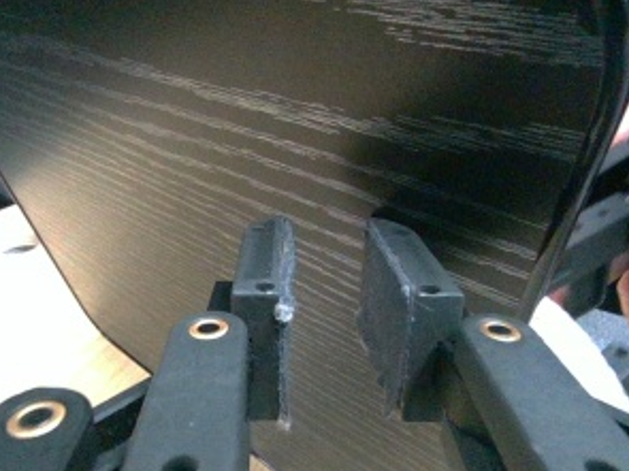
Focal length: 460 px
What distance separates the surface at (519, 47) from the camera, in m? I'd estimate 0.076 meters.
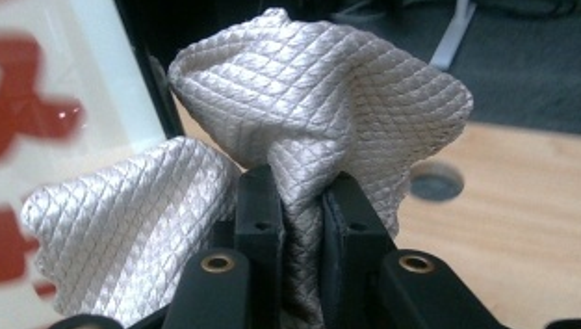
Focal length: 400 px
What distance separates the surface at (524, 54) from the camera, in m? I'd estimate 1.471 meters.
